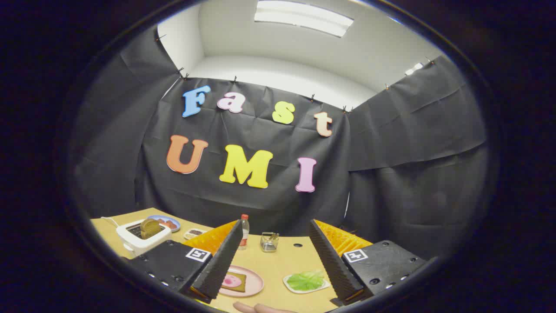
which one closer to camera, point (227, 100) or point (258, 213)? Format: JSON

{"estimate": "point (258, 213)"}

Is point (335, 134) nearer the camera than point (370, 118) is? Format: JSON

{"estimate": false}

Distance of point (220, 191) relative to point (227, 100)? Measure in inches. Format: JSON

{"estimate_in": 34.1}

Which of point (220, 191) and point (289, 181) is the camera farther from? Format: JSON

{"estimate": "point (289, 181)"}

How far from the camera would you say point (379, 100) is? Measure in inches. Format: JSON

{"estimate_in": 33.8}

How much is the distance from point (258, 213) to point (335, 134)? Measure in inches. Format: JSON

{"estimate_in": 38.9}

